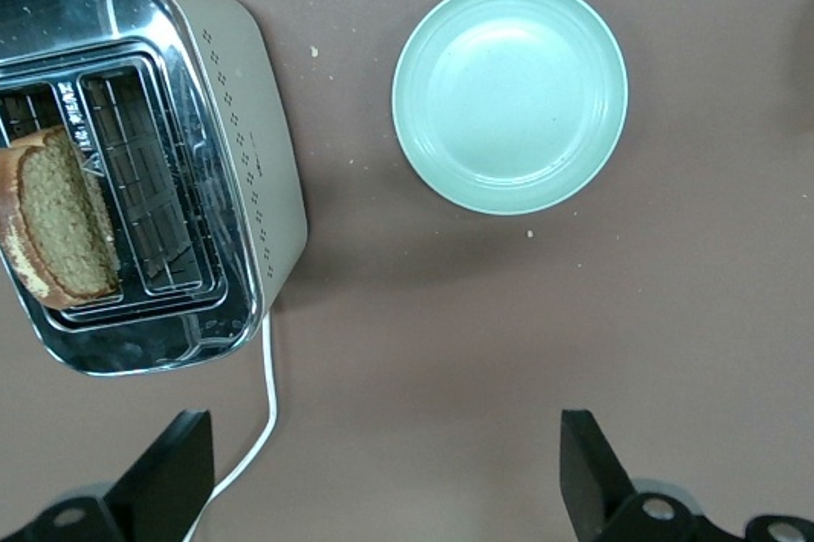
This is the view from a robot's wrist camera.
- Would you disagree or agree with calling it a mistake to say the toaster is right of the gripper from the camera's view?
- agree
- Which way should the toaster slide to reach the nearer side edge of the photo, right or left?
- left
